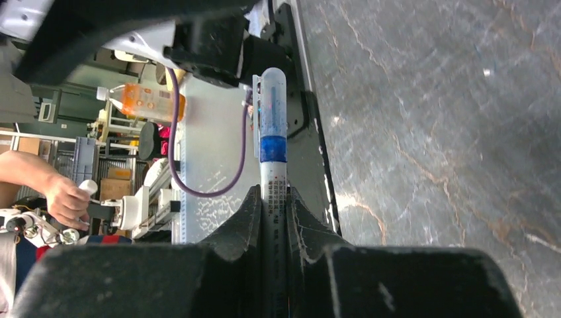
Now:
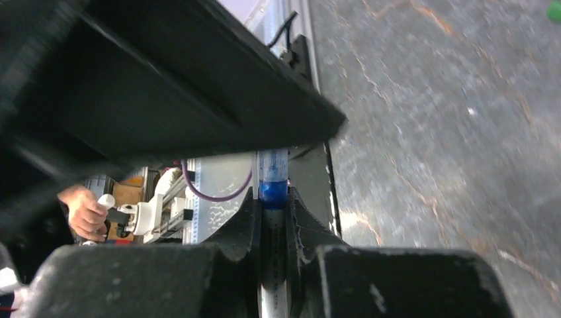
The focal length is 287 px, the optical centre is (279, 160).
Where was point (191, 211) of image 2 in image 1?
[178, 203]
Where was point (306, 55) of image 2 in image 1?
[291, 25]
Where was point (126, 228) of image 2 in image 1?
[112, 224]
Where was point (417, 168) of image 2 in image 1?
[423, 143]
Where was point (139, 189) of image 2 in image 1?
[127, 183]
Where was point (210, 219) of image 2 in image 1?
[198, 210]
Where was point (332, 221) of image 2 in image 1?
[328, 207]
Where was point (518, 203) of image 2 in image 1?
[549, 177]
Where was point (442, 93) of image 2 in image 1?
[450, 54]
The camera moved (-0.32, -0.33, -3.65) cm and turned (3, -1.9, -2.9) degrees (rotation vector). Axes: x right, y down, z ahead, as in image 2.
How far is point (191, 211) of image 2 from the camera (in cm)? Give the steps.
Match in image 1: (178, 203)
Lens distortion: small
With the camera's turn undone = (178, 203) rotated by (-3, 1.9, 2.9) degrees = (185, 213)
Shift in x = 185 − 191 = -6 px, too small to triangulate
Depth by eye ≈ 75.0 cm
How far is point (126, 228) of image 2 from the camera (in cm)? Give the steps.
Match in image 1: (112, 224)
Lens distortion: small
With the camera's turn undone = (112, 224) rotated by (-3, 1.9, 2.9) degrees = (119, 230)
Shift in x = 119 − 126 = -7 px, too small to triangulate
Depth by eye ≈ 93.7 cm
